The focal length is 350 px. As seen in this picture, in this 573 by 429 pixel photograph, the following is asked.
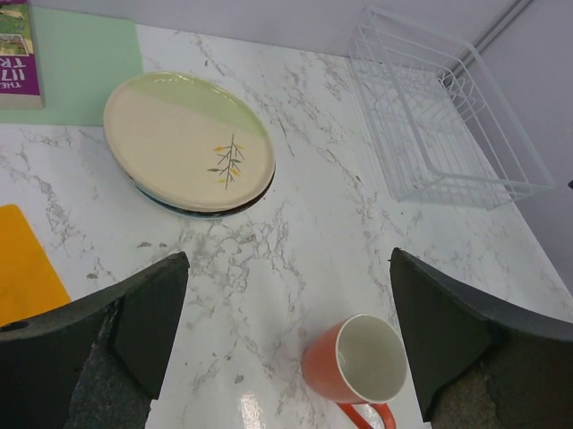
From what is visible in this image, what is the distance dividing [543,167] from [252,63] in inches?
25.58

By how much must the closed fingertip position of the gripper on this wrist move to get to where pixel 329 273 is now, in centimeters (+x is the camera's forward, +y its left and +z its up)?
(33.5, -5.3, -6.0)

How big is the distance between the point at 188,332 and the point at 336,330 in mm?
158

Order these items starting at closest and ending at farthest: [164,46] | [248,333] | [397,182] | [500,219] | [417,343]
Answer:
[417,343], [248,333], [164,46], [397,182], [500,219]

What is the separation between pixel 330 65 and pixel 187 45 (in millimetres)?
297

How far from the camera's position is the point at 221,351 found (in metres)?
0.38

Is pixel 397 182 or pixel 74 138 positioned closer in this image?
pixel 74 138

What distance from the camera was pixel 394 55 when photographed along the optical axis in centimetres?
81.4

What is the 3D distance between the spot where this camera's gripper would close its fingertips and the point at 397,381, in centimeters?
26.0

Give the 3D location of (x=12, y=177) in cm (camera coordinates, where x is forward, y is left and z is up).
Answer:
(38.0, 30.6, 4.2)

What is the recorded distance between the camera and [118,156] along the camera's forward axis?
38.0 cm

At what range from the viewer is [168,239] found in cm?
41.7

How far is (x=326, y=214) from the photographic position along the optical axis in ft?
1.75

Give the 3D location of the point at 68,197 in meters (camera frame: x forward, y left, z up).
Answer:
(0.394, 0.253, 0.021)

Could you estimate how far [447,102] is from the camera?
86.0 cm

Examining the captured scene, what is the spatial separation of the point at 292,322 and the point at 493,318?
1.217 ft

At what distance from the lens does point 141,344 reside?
0.340 feet

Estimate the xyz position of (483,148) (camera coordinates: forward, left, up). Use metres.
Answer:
(0.826, -0.456, 0.159)

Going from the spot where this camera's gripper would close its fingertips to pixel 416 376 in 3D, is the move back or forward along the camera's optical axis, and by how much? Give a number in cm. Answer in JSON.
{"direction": "back", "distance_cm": 3.1}

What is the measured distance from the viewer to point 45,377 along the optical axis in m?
0.06

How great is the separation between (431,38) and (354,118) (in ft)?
1.06

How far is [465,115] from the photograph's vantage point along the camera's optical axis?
0.87m

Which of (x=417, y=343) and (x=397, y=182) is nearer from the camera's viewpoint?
(x=417, y=343)

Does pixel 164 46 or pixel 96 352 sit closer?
pixel 96 352

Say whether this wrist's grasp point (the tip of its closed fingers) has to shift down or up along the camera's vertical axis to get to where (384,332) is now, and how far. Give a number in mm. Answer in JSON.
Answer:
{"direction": "down", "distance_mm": 102}

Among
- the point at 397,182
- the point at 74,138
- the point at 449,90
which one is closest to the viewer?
the point at 74,138

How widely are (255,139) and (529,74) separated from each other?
0.68 meters
